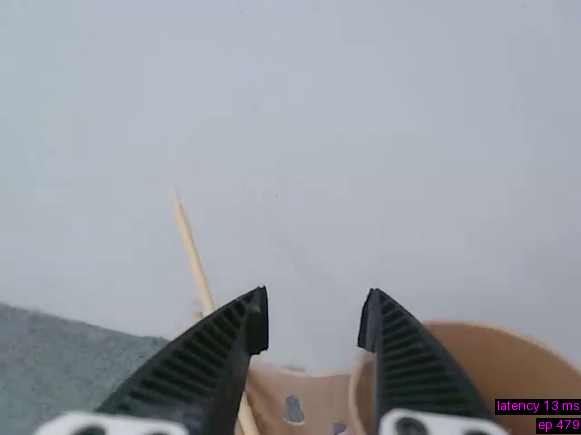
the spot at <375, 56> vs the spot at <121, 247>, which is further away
the spot at <121, 247>
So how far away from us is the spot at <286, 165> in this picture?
0.310 m
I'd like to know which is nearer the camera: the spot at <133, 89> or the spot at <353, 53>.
the spot at <353, 53>
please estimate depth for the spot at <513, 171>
0.262 m
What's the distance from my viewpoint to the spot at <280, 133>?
0.297 m
